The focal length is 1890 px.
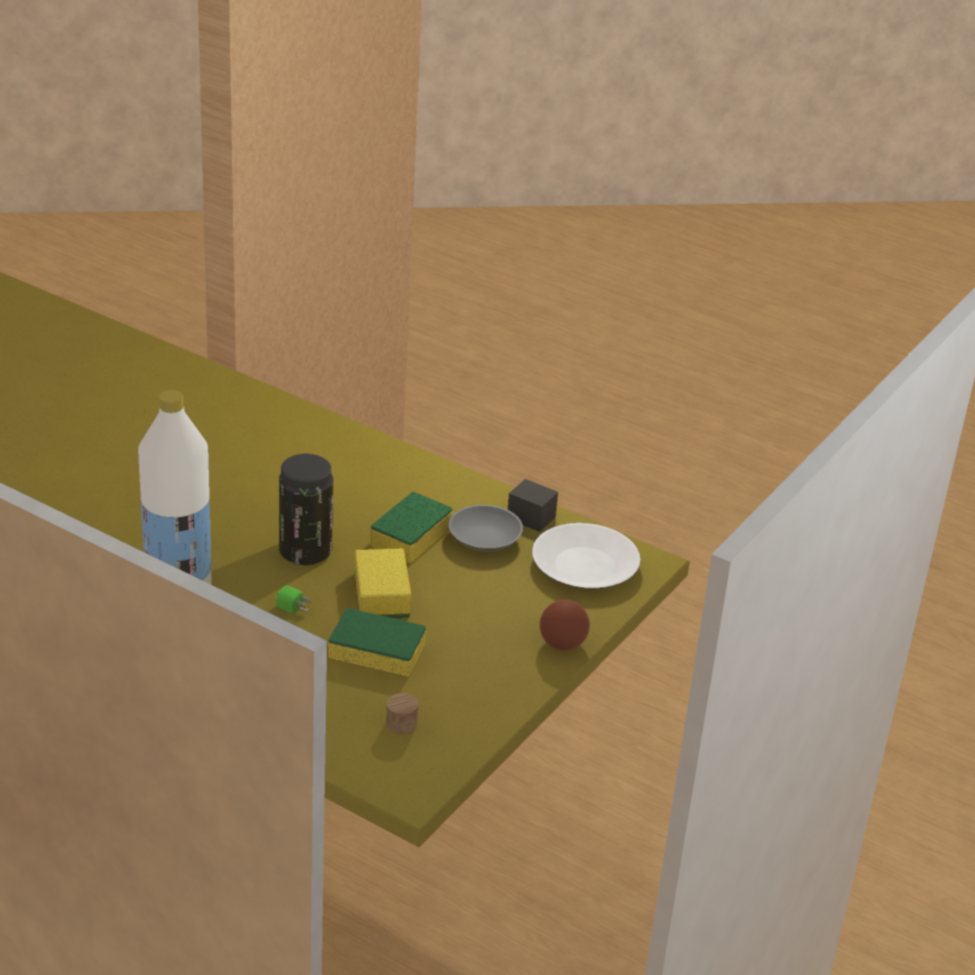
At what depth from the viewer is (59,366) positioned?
301.6cm

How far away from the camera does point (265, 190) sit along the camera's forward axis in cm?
340.5

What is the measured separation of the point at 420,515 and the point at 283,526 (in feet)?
0.66

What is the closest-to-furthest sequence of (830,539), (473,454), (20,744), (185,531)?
(830,539) → (20,744) → (185,531) → (473,454)

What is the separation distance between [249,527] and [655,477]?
1.72 metres

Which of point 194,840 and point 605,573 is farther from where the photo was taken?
point 605,573

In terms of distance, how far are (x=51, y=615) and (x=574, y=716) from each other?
66.15 inches

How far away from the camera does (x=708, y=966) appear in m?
2.24

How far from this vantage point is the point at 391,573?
255.0cm

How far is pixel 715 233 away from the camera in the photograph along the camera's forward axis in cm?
527.9

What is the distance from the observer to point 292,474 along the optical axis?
8.359ft

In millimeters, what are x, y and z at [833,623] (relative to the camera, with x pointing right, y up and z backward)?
(395, -155, -2155)

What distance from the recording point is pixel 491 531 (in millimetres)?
2707

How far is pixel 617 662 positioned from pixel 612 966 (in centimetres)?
77.5

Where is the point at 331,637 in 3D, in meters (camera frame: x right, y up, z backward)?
(-0.202, -0.194, -2.445)

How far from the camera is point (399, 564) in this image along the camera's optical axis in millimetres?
2569

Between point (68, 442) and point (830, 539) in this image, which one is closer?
point (830, 539)
